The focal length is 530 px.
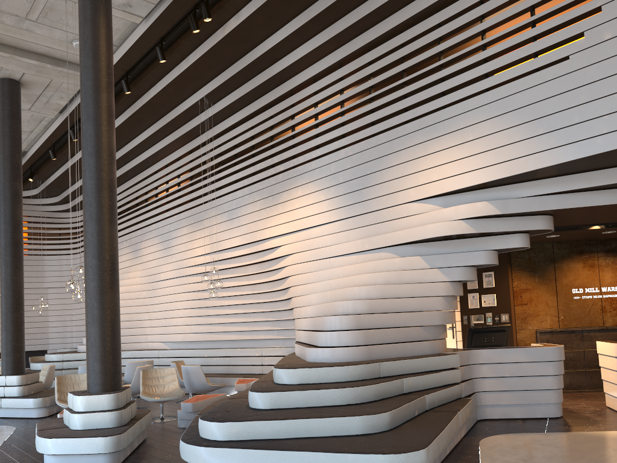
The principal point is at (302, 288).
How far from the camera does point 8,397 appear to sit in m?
9.00

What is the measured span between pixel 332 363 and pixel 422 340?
4.80ft

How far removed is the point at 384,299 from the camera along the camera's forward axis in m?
6.53

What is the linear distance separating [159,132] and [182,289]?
340cm

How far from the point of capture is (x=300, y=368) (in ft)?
18.0

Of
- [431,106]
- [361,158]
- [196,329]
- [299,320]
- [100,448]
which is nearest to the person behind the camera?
[100,448]

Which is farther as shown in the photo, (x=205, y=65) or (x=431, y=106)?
(x=205, y=65)

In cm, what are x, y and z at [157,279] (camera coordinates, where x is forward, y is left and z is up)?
(1265, 345, 23)

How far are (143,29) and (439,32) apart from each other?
14.8ft

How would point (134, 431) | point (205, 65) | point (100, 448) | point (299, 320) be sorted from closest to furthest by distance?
point (100, 448), point (134, 431), point (299, 320), point (205, 65)

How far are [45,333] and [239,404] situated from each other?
13.7 metres

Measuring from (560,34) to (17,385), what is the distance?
9365 mm

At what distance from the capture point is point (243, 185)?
991 centimetres

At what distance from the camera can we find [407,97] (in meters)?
7.16

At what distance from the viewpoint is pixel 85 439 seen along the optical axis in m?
5.25

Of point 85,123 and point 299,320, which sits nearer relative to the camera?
point 85,123

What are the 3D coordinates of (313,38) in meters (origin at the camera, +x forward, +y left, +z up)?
(7.88, -0.16, 3.72)

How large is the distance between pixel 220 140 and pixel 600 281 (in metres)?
7.44

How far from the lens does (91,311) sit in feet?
19.4

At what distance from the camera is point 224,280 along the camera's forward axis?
35.4 ft

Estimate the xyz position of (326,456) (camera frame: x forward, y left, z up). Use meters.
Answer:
(4.11, -0.19, -1.29)

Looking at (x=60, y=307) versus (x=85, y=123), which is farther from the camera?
(x=60, y=307)

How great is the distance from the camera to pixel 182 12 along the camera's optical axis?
7.72m
